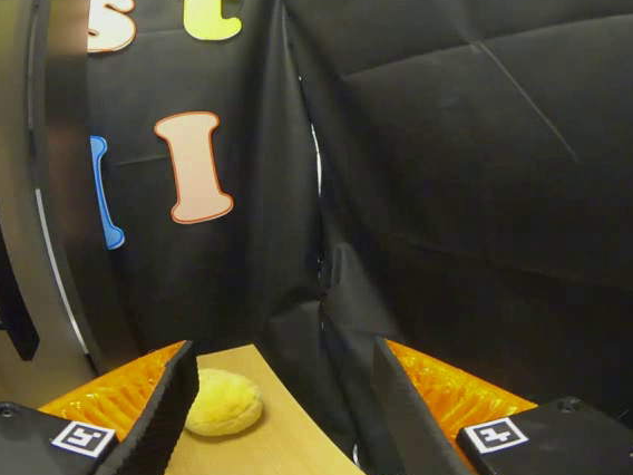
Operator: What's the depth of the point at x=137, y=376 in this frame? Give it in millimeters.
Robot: 100 mm.
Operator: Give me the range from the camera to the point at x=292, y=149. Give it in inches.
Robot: 32.4 in.
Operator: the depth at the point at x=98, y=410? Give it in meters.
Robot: 0.078 m.
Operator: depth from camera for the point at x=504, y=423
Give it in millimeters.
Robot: 71 mm.
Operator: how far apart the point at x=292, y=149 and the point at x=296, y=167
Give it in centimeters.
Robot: 5.0 cm.
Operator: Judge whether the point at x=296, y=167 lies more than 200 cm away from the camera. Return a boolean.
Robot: False
